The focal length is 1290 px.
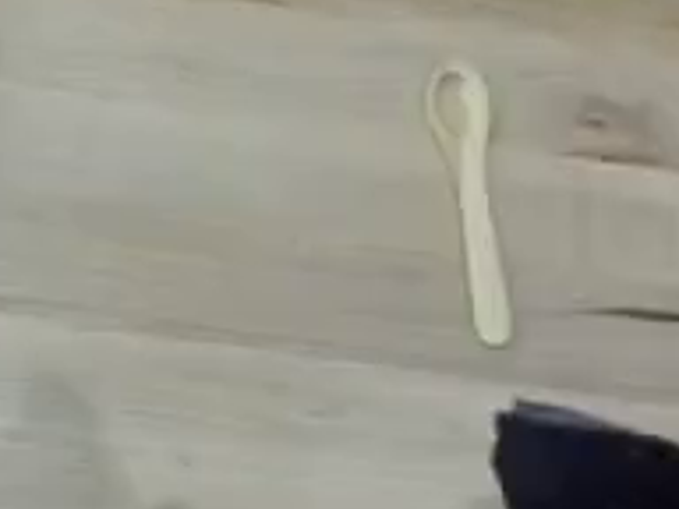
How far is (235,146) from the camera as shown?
0.50 metres

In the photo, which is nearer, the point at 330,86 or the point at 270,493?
the point at 270,493

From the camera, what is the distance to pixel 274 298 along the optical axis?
49.0 cm

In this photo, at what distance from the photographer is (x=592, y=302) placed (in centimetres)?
50.8

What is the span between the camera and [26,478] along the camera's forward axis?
0.46 metres

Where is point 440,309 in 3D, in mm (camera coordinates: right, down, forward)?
(37, 21, 498)

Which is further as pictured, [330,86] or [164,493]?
[330,86]

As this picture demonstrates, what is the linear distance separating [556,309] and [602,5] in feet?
0.41

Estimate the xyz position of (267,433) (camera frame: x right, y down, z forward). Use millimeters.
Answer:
(-27, 67, 478)

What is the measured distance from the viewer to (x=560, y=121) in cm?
52.3

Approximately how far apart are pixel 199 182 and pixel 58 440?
4.42 inches

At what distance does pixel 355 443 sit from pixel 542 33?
0.592 ft

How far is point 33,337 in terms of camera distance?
18.63 inches

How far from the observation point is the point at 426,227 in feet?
1.66

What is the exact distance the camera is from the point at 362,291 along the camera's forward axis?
496 millimetres

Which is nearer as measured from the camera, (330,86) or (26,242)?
(26,242)

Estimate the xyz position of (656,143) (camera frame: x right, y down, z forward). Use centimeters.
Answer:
(12.2, -4.3, 52.7)

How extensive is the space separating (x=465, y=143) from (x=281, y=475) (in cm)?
14.8

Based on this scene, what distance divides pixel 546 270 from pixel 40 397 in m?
0.20

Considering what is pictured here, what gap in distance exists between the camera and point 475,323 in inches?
19.56

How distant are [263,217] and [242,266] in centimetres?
2.1
